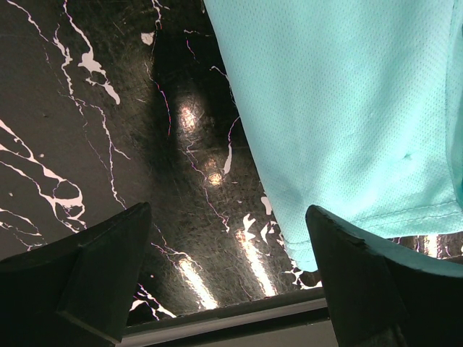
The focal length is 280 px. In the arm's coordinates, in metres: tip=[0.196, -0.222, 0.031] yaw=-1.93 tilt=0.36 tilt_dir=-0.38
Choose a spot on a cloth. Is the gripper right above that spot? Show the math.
Cloth: at (348, 86)
Where the gripper would land: (229, 189)
Offset right in the picture ~ 0.054 m
Offset up in the picture ~ 0.063 m
Picture right, in the arm's axes = (cos(yaw), sin(yaw)) = (cos(-1.93), sin(-1.93)) = (-0.352, -0.936)
Picture up, in the arm's axes = (-sin(yaw), cos(yaw)) = (0.936, -0.352)
Move = offset right * picture right + offset up * picture up = 0.054 * (-0.352, -0.936) + 0.063 * (0.936, -0.352) = (0.040, -0.073) m
Goal = tip + move = (0.196, -0.222) + (0.040, -0.073) = (0.236, -0.295) m
Length of the move = sqrt(0.040**2 + (-0.073)**2) = 0.083 m
Lined up (within 0.02 m)? 0.083 >= 0.02, so no
